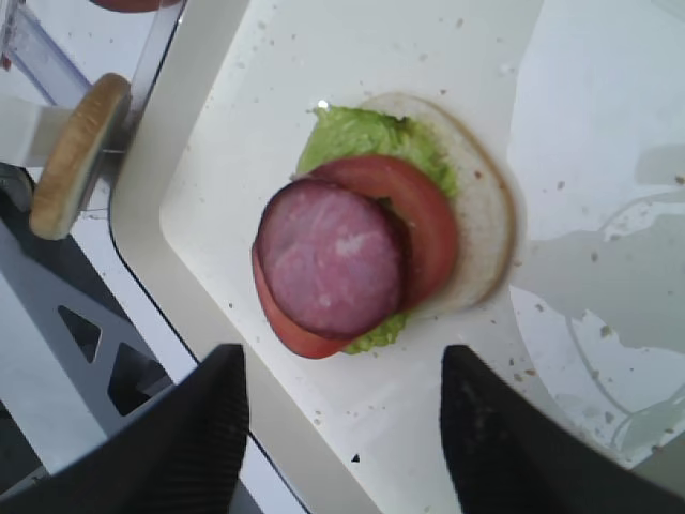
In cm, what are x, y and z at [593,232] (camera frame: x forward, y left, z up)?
(16.7, -7.9, 0.3)

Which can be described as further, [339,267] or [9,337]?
[9,337]

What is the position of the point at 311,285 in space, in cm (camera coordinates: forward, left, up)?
(18.0, 1.2, -1.5)

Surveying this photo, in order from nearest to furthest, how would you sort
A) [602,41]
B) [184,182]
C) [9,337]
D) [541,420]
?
[541,420]
[602,41]
[184,182]
[9,337]

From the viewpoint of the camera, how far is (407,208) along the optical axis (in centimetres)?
16.9

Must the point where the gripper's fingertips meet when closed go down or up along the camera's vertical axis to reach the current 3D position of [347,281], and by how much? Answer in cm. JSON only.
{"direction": "up", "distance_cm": 2.0}

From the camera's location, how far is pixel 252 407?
24.4cm

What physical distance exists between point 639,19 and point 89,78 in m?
0.293

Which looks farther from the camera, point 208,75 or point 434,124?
point 208,75

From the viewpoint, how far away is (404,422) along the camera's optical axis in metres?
0.217

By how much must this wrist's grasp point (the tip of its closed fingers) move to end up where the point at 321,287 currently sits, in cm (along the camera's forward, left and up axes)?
(5.9, 0.8, 1.7)

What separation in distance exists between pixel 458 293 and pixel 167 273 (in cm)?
16.5

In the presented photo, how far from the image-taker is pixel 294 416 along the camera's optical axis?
0.248 meters

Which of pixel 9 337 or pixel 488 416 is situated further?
pixel 9 337

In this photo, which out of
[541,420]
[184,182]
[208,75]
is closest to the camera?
[541,420]

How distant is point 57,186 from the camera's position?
0.224 metres

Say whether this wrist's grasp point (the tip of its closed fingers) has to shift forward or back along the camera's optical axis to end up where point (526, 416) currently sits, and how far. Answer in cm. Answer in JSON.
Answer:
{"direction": "back", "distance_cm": 3.3}

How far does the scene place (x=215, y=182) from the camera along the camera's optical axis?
0.864 feet

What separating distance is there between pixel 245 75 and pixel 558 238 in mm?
155

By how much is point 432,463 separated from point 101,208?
21.6 cm

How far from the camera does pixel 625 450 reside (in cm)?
17.0

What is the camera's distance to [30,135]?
0.894 ft

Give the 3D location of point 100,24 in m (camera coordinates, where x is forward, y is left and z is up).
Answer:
(0.306, 0.142, 0.126)

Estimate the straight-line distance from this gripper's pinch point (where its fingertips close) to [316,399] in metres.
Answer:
0.131

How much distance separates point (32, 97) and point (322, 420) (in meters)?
0.290

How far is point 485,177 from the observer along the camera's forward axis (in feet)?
0.561

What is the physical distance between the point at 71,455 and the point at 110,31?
0.391 m
